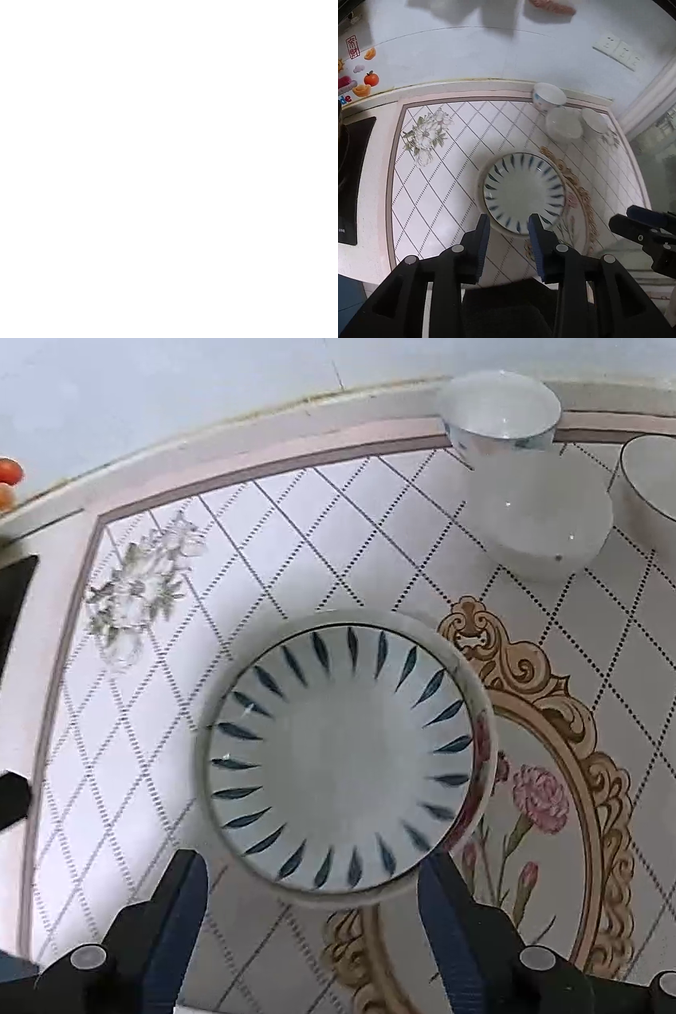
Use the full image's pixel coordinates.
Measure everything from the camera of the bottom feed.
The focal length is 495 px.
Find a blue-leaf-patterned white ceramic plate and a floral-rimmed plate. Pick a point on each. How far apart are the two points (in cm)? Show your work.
Blue-leaf-patterned white ceramic plate: at (343, 757), depth: about 33.1 cm
Floral-rimmed plate: at (480, 745), depth: about 28.2 cm
Gap in the image plane: about 8.0 cm
Depth gap = 33.1 - 28.2 = 4.9 cm
Total distance = sqrt(gap in the image plane^2 + depth gap^2) = sqrt(8.0^2 + 4.9^2) = 9.4 cm
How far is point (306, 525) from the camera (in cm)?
42.7
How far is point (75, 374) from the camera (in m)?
0.366
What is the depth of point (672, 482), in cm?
29.9
